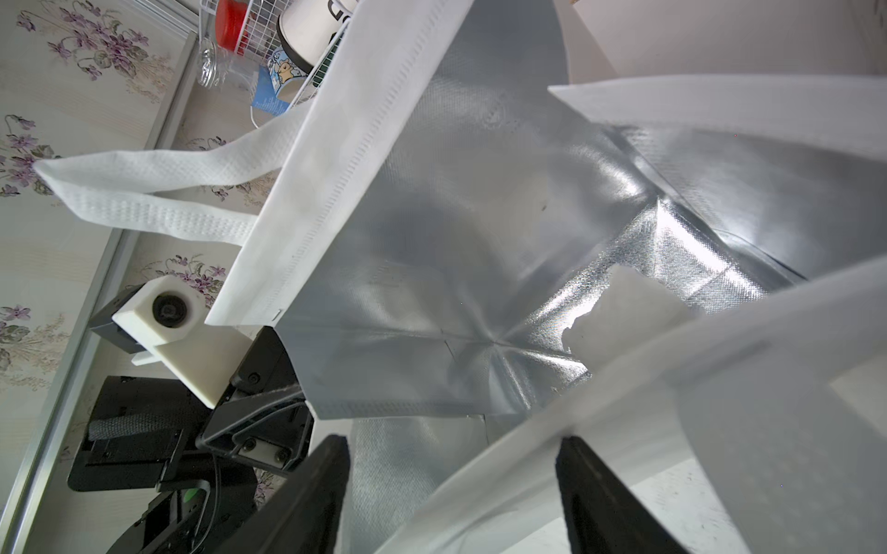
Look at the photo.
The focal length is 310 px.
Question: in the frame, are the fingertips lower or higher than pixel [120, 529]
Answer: higher

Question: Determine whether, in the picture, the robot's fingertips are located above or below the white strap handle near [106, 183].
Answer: below

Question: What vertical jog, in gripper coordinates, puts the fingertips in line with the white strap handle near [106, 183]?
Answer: up by 0.063m

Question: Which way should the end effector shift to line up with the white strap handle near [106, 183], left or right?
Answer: left

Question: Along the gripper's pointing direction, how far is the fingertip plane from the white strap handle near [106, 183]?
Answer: 0.065m

